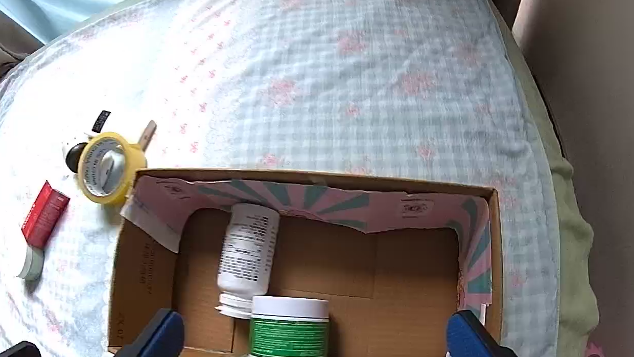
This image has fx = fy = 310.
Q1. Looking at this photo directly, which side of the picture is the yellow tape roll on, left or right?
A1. left

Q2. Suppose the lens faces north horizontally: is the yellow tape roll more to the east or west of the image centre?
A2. west

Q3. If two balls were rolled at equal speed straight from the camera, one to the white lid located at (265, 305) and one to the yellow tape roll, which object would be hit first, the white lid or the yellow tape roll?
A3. the white lid

